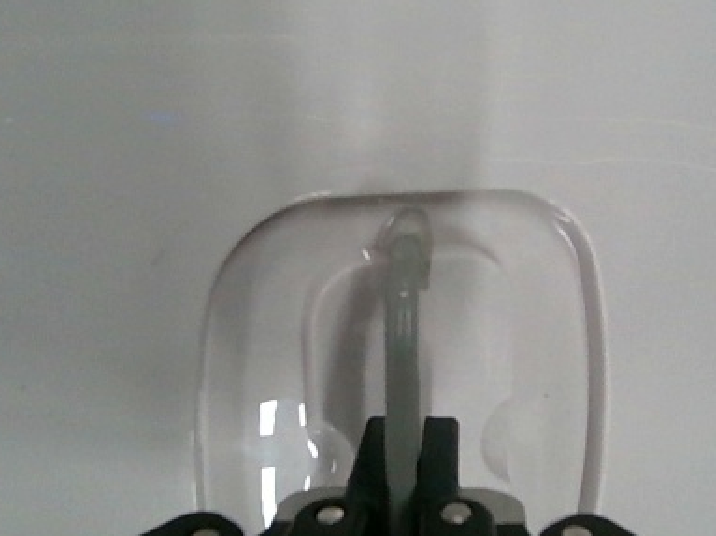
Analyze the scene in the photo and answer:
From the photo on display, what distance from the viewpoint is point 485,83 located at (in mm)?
156

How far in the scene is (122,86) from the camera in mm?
147

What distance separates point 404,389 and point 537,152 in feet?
0.206

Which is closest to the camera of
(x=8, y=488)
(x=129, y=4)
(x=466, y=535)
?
(x=466, y=535)

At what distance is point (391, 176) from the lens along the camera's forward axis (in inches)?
6.21

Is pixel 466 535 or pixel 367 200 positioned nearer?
pixel 466 535

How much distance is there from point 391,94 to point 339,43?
0.015 metres

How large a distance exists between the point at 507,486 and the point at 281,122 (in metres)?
0.106

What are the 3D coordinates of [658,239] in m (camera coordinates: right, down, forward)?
(0.075, -0.007, 0.174)

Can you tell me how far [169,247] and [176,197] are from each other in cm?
1.1

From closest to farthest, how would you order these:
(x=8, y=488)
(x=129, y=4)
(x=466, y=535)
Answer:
(x=466, y=535)
(x=129, y=4)
(x=8, y=488)

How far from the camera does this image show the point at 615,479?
7.46 inches

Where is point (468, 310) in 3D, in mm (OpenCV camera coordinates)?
(26, 10, 169)

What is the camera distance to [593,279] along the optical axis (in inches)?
6.84

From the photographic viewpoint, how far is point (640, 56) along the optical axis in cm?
16.1

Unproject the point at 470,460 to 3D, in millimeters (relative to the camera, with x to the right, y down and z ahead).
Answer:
(28, 47, 179)

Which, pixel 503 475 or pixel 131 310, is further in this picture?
pixel 503 475

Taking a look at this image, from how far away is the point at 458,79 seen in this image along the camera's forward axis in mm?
155

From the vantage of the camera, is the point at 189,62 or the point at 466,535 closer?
the point at 466,535

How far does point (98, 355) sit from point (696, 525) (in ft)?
0.536

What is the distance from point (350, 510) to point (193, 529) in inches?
0.97

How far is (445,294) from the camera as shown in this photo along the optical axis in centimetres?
16.7

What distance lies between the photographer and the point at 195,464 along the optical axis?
16.7cm
